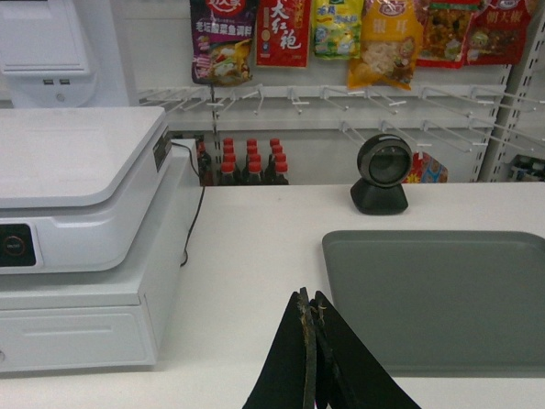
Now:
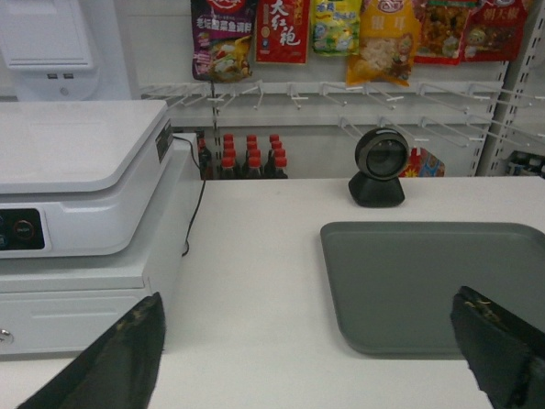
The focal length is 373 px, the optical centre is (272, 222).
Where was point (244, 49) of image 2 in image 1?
[244, 52]
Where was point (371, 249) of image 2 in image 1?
[374, 259]
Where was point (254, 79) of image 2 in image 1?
[254, 83]
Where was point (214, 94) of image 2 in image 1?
[213, 99]
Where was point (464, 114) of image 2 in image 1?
[467, 118]
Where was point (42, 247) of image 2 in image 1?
[33, 263]
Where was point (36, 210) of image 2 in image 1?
[26, 225]
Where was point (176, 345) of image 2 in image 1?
[173, 361]
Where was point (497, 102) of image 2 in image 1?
[500, 106]
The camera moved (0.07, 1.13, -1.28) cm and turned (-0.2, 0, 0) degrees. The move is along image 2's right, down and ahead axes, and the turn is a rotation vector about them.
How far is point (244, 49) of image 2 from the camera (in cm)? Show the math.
Same point in image 1: (244, 52)
Lens distortion: small
Corrected for the turn = (244, 52) rotated by (0.2, 0, 0) degrees = (244, 50)
Parallax in y = 50 − 49 = 1 px, too small to triangulate
Estimated depth ≈ 98.9 cm
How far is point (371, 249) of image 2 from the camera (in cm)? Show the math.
Same point in image 1: (374, 259)
Lens distortion: small
Corrected for the turn = (374, 259) rotated by (0.2, 0, 0) degrees = (374, 258)
Parallax in y = 258 − 249 = 9 px, too small to triangulate
Estimated depth ≈ 55.1 cm
